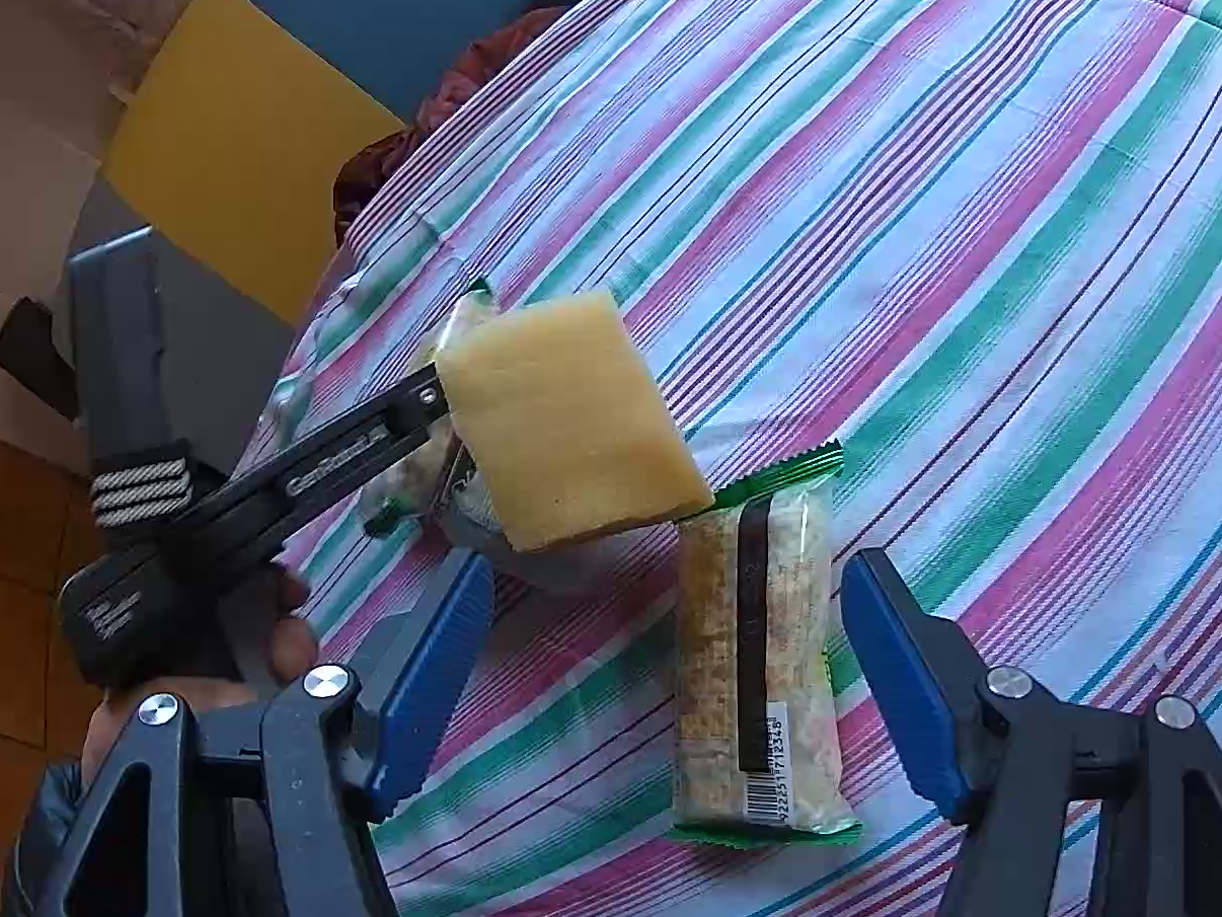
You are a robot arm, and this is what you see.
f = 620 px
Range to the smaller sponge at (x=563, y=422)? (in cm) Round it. 17 centimeters.
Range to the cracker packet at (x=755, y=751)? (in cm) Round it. 14 centimeters.
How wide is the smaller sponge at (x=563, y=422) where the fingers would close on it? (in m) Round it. 0.05 meters.
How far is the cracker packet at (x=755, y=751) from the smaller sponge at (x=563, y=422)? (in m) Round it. 0.10 meters.
